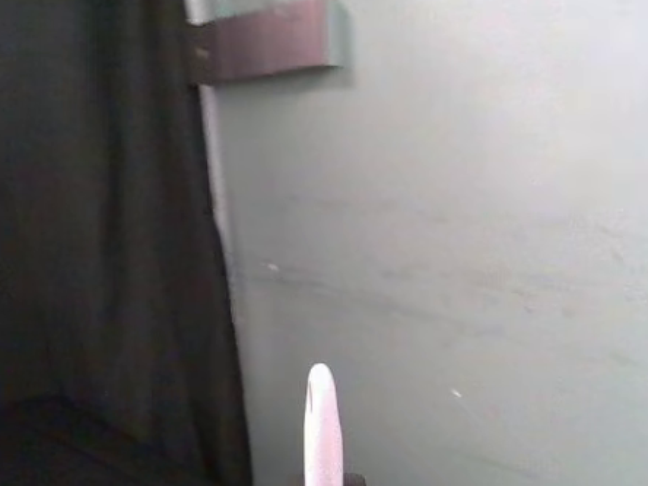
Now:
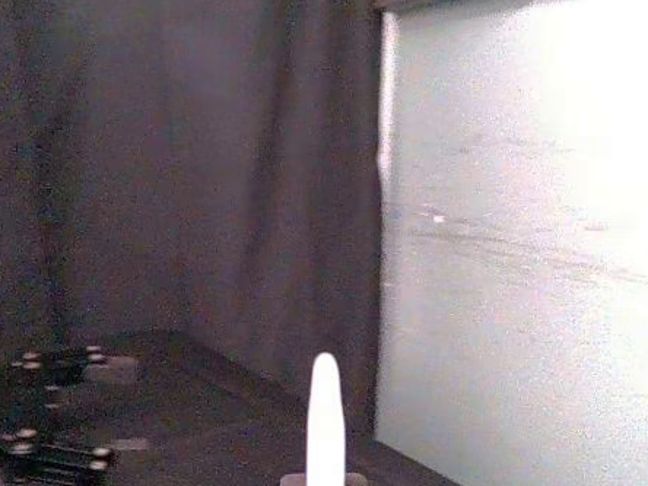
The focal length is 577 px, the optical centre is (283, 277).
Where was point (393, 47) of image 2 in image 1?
[214, 116]
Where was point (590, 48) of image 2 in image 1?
[364, 130]
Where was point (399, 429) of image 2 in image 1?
[268, 445]
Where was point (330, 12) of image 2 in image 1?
[151, 92]
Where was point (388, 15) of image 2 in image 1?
[205, 88]
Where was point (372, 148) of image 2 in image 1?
[208, 208]
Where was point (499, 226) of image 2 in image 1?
[319, 273]
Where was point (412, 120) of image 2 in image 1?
[239, 181]
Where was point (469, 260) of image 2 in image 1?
[301, 301]
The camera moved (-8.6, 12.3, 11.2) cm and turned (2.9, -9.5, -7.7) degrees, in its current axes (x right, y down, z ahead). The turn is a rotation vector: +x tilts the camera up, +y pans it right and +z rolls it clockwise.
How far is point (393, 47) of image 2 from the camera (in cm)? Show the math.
Same point in image 1: (214, 116)
Lens distortion: small
With the camera's turn undone = (214, 116) rotated by (-2.9, 9.5, 7.7) degrees = (330, 146)
Parallax in y = 146 - 47 = 99 px
Pixels from centre = 146 - 277 = -131 px
Depth = (focal length × move down - pixels from centre × move ahead) / parallax = (577 × 12.3 - (-131) × 11.2) / 99 = (7097.1 - (-1467.2)) / 99 = 8564.3 / 99 = 86.5 cm
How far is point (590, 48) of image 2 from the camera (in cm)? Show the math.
Same point in image 1: (364, 130)
Lens distortion: small
With the camera's turn undone = (364, 130) rotated by (-2.9, 9.5, 7.7) degrees = (481, 174)
Parallax in y = 174 - 48 = 126 px
Pixels from centre = 174 - 277 = -103 px
Depth = (focal length × move down - pixels from centre × move ahead) / parallax = (577 × 12.3 - (-103) × 11.2) / 126 = (7097.1 - (-1153.6)) / 126 = 8250.7 / 126 = 65.5 cm
